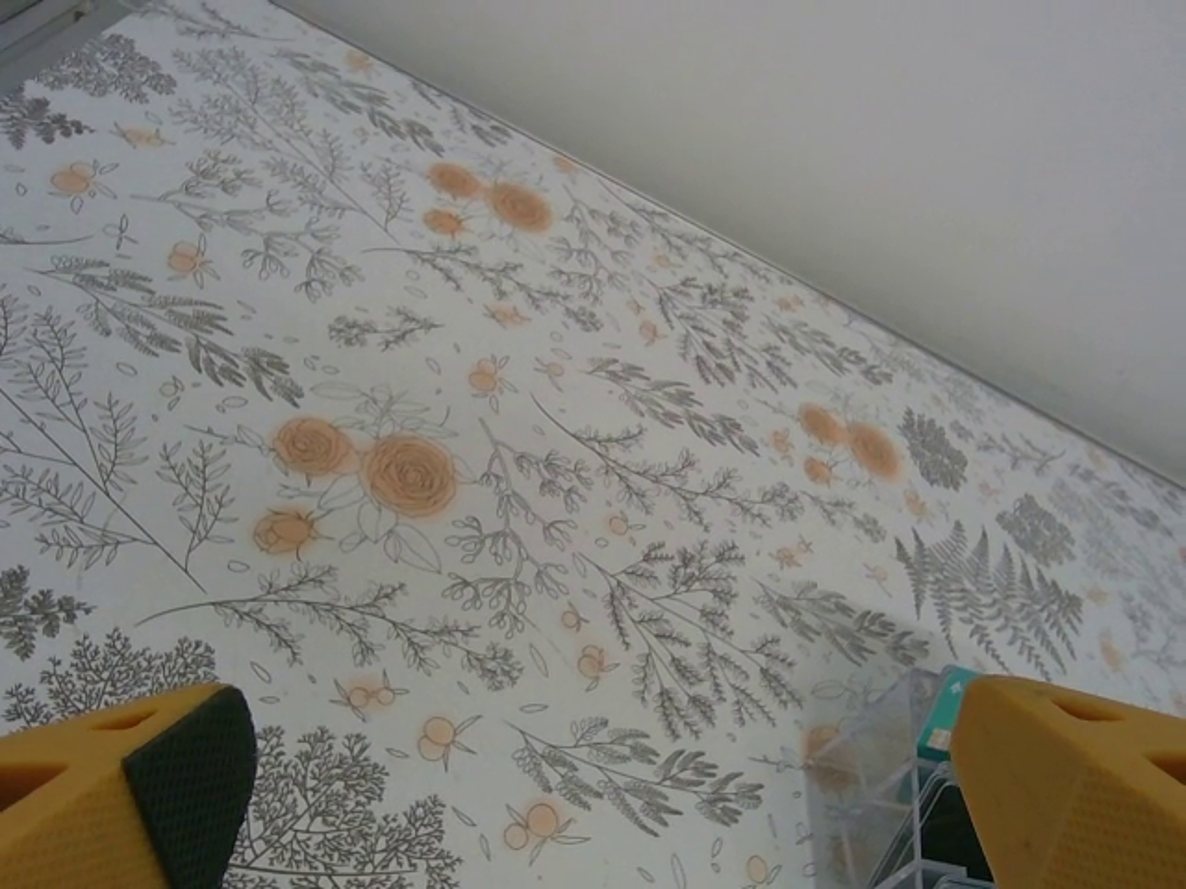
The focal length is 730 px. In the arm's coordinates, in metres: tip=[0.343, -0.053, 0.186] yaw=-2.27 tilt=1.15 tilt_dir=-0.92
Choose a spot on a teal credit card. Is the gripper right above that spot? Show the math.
Teal credit card: pixel (929, 741)
Where the gripper would land: (351, 881)
Error right in the picture ≈ 0.201 m
Error up in the picture ≈ 0.050 m
Picture right, in the arm's axes = (cos(yaw), sin(yaw)) = (cos(-2.27), sin(-2.27)) = (-0.644, -0.765)
Picture up, in the arm's axes = (-sin(yaw), cos(yaw)) = (0.765, -0.644)
Move = error right × picture right + error up × picture up = 0.201 × (-0.644, -0.765) + 0.050 × (0.765, -0.644) = (-0.091, -0.186) m
Goal = tip + move = (0.343, -0.053) + (-0.091, -0.186) = (0.252, -0.239) m
Length of the move = √((-0.091)² + (-0.186)²) = 0.207 m
Lined up (within 0.02 m)? 0.207 ≥ 0.02, so no
